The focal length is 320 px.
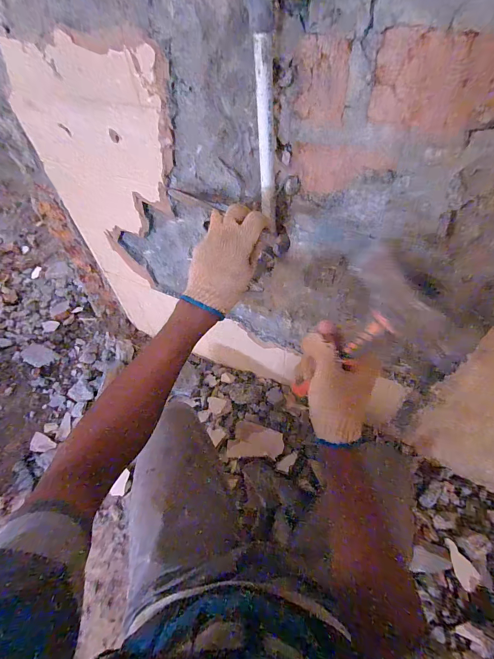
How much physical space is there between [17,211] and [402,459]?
2055 mm

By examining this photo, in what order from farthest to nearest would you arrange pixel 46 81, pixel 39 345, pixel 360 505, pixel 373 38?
pixel 39 345 → pixel 360 505 → pixel 46 81 → pixel 373 38

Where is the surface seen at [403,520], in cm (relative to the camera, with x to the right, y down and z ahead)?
(37.4, 45.5, 77.3)

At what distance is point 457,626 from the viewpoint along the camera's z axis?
0.685 m

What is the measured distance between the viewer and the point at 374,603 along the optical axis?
2.251 feet

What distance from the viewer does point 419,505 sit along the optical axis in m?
0.784

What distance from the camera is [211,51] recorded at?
41.0cm

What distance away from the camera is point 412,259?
1.552 feet

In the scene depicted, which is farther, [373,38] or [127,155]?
[127,155]

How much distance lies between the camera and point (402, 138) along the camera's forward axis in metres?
0.407

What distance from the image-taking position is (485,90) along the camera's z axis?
34.1 centimetres

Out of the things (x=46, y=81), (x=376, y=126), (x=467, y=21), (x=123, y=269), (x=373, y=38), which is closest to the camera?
(x=467, y=21)

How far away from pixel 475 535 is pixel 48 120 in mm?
1264

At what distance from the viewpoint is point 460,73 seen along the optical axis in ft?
1.119

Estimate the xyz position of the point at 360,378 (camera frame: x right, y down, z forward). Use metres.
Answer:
(0.305, 0.131, 0.868)

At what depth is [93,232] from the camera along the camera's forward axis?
835mm

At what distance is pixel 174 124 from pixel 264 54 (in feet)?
0.558

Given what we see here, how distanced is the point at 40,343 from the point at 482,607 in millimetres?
1425

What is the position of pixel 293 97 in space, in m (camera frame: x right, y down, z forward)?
(0.063, -0.314, 0.438)

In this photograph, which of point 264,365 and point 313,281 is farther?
point 264,365

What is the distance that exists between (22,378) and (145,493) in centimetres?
75.2

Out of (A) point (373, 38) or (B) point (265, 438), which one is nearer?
(A) point (373, 38)

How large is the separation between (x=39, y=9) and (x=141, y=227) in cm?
35.1
